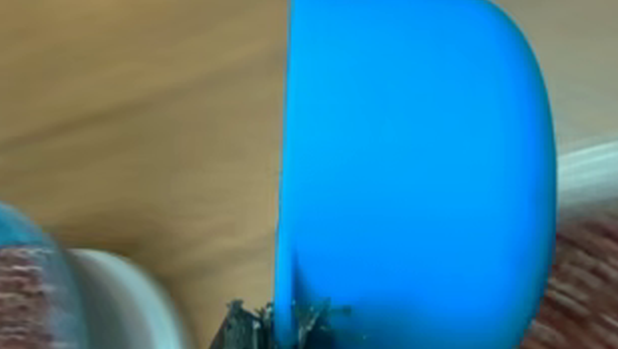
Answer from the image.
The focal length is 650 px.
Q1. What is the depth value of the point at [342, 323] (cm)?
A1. About 10 cm

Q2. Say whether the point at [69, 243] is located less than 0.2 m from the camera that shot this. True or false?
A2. False

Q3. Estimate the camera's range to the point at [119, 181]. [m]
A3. About 0.40 m

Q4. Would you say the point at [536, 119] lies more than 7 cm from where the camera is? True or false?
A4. True

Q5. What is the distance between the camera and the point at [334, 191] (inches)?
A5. About 4 in

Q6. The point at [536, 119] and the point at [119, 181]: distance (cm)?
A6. About 34 cm

